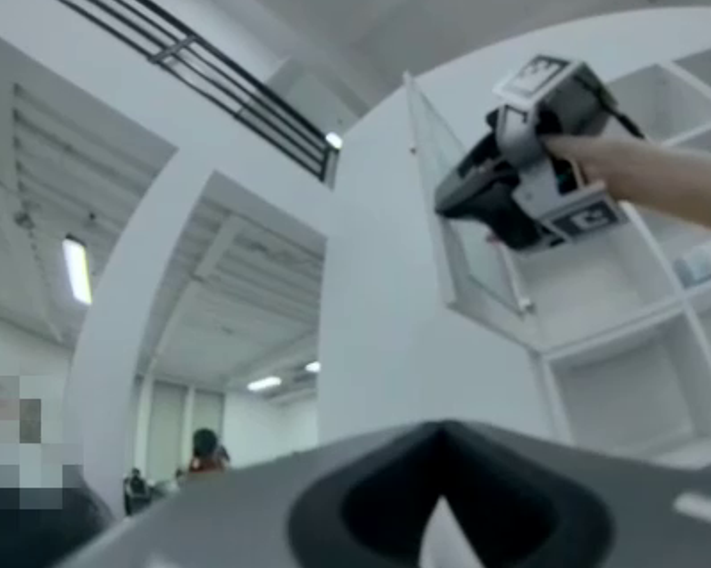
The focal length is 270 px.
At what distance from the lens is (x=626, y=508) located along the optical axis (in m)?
0.025

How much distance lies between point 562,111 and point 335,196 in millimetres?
1885

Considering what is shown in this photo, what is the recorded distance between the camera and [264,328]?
3585 millimetres

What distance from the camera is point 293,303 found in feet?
9.960

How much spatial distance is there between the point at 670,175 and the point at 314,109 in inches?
166.25

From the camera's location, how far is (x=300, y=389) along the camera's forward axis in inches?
205.34

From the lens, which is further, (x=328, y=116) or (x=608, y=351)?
(x=328, y=116)

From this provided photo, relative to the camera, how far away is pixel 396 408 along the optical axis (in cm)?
87.0

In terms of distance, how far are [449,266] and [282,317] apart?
323.3 cm

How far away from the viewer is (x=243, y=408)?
19.450 ft

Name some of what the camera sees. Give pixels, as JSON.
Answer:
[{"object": "door", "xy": [480, 289]}]

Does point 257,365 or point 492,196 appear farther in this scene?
point 257,365

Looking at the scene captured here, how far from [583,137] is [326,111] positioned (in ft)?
13.590

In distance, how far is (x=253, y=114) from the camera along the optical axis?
6.722ft

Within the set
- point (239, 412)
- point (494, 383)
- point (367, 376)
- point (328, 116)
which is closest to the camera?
point (494, 383)

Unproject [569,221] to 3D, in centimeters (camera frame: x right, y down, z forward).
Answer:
(15.2, -4.8, 15.2)

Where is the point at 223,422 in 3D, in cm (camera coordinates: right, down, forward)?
(-309.6, 302.0, 572.8)

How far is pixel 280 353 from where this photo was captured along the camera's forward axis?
14.162 feet
